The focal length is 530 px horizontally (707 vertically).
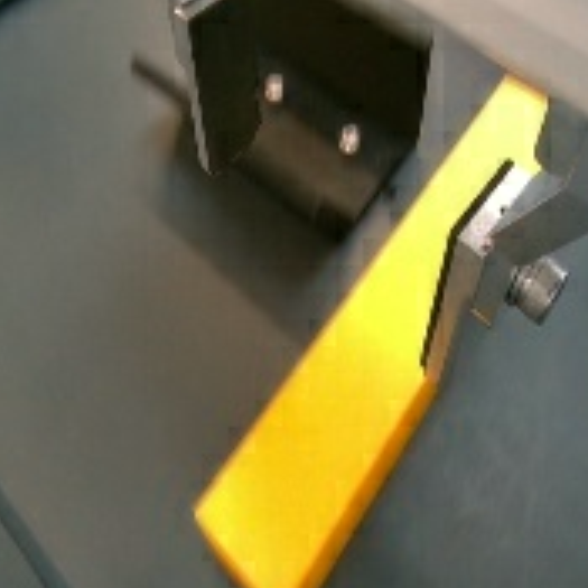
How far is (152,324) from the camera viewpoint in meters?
0.242

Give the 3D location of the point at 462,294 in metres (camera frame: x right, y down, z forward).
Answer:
(0.038, 0.000, 0.120)

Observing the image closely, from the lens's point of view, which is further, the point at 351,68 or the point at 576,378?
the point at 351,68

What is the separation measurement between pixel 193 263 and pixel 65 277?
63mm

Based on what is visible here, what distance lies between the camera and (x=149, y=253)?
0.854 ft

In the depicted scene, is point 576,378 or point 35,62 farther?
point 35,62

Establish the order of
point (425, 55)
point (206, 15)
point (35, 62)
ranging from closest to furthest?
point (206, 15), point (425, 55), point (35, 62)

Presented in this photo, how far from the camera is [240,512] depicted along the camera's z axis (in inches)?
6.44

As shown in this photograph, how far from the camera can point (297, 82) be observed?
11.83 inches

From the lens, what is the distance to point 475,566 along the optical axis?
0.612 feet

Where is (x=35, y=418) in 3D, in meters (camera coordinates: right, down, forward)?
(-0.112, 0.040, 0.224)

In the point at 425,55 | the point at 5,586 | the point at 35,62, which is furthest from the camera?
the point at 35,62

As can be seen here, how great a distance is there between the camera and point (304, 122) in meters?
0.285

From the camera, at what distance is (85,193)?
0.281 meters

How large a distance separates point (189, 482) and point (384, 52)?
0.175 meters

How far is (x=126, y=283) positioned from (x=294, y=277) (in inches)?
3.18

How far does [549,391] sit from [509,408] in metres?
0.019

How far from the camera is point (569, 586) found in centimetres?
18.1

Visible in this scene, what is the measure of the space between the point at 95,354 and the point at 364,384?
0.127 m

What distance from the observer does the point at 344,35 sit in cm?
27.0

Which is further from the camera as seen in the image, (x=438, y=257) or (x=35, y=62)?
(x=35, y=62)

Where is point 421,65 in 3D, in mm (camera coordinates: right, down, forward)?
(60, -80, 250)

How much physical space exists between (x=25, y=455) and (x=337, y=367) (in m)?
0.136
